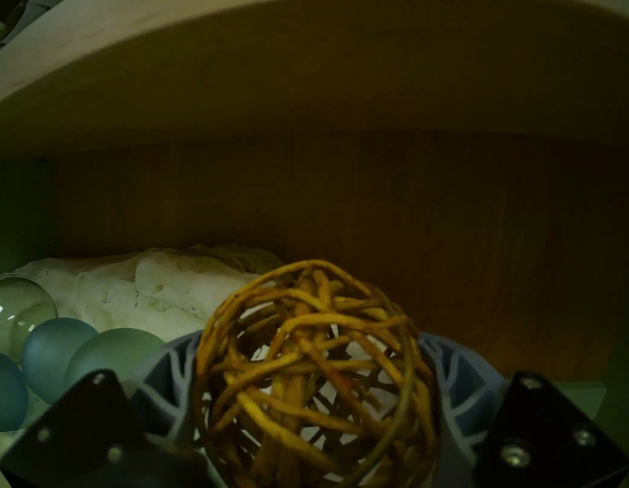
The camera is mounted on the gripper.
Question: What's the as-the-crow-flies distance from point (125, 221) to point (552, 216), in millimeters? Format: JSON
Answer: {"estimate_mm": 560}

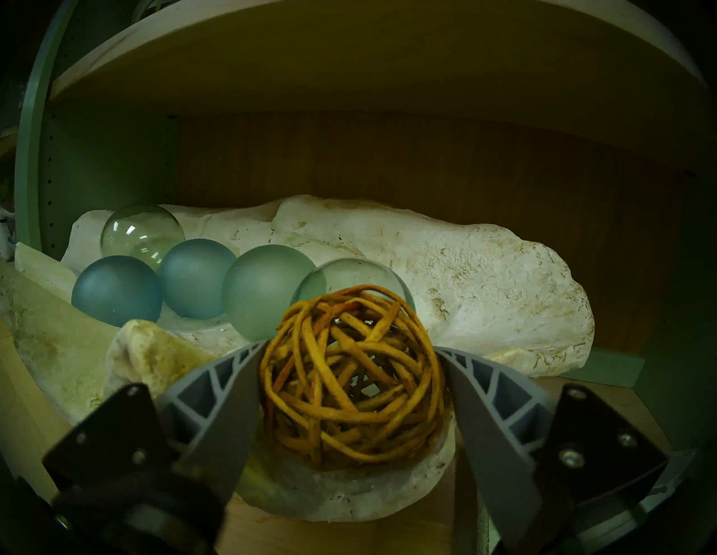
Question: What's the as-the-crow-flies distance from point (141, 299) to point (310, 508), in millimeters? Format: JSON
Answer: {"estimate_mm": 243}

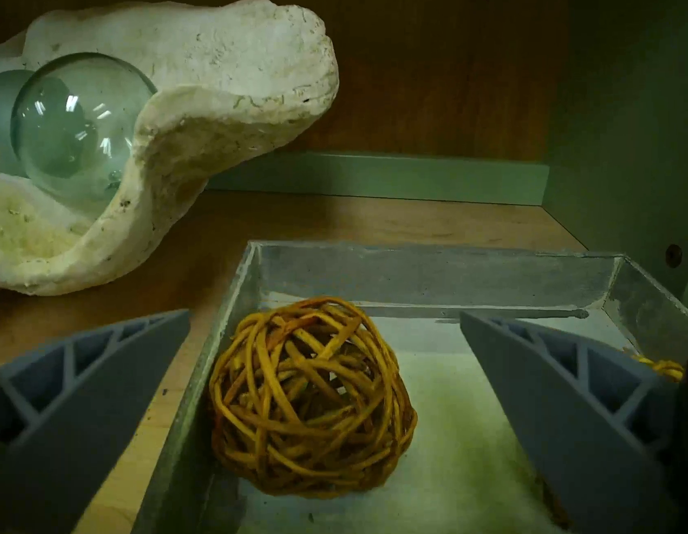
Question: What's the as-the-crow-flies distance from point (439, 448) to point (414, 227), in millimeters? Format: JSON
Answer: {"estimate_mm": 256}

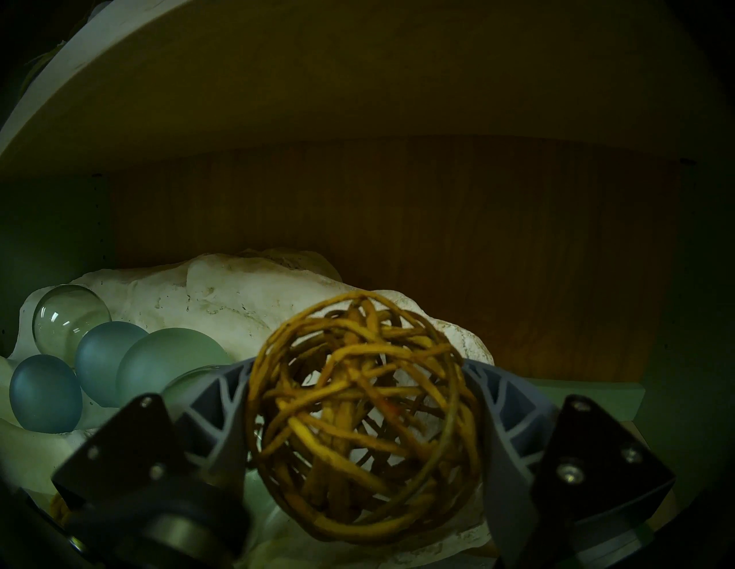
Question: What's the as-the-crow-flies distance from point (277, 252) to point (288, 142), in millimeters? Format: JSON
Answer: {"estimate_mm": 143}

